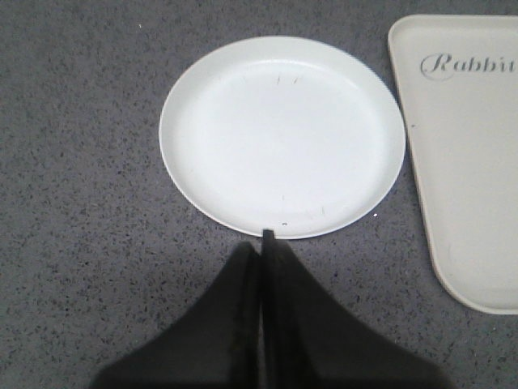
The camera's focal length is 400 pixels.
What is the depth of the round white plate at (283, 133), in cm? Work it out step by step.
True span ≈ 18.2 cm
Edge pixels: (160, 123), (403, 150)
Span in the image = sqrt((403 - 160)^2 + (150 - 123)^2) = 244 px
Depth = focal length * true span / span in the image = 400 * 18.2 / 244 = 29.8 cm
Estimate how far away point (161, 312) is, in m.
0.253
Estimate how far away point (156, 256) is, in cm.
27.1
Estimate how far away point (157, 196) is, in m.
0.293
